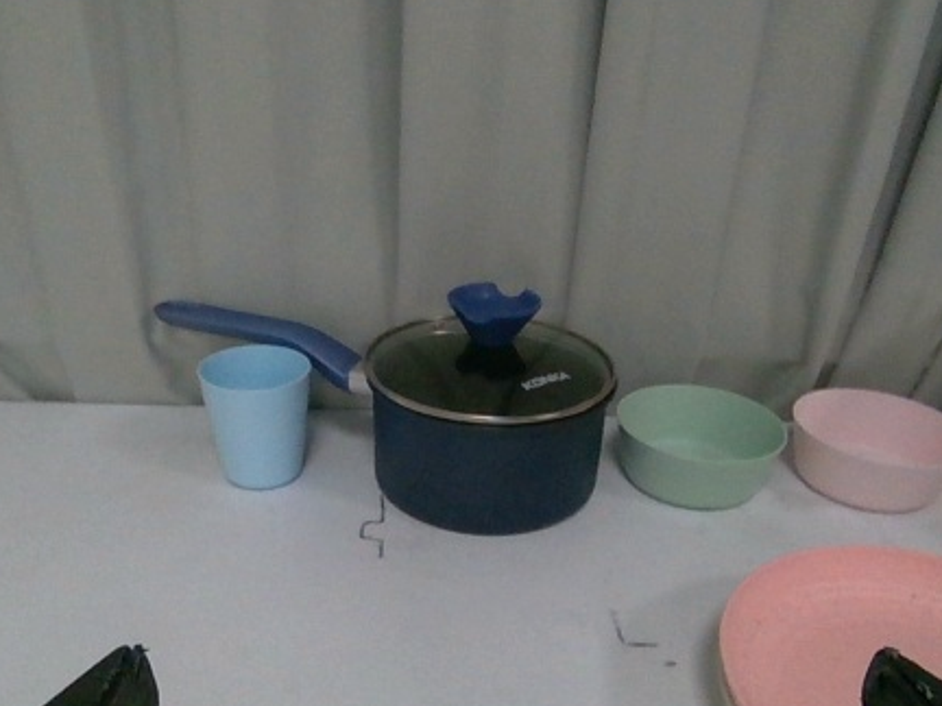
**Tell me the actual length of the light-blue cup.**
approx. 104 mm

**Width across the green bowl, please.**
approx. 114 mm

**Which one is deeper in the image, the light-blue cup or the pink plate?**
the light-blue cup

**Verify: width of the light-blue cup > 36 mm? Return a boolean.**
true

**what is distance of the green bowl to the camera**
approx. 685 mm

